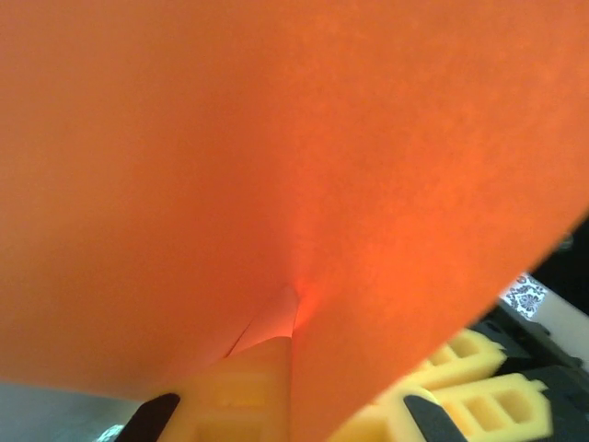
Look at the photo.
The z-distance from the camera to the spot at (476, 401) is 9.8 centimeters.
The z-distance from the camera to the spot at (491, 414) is 9.4 centimeters.
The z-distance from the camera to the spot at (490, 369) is 11.4 centimeters.
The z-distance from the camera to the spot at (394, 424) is 5.6 centimeters.
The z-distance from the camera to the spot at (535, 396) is 9.8 centimeters.
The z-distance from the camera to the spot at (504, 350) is 12.0 centimeters.
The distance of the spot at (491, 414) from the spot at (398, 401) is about 5.1 centimeters.
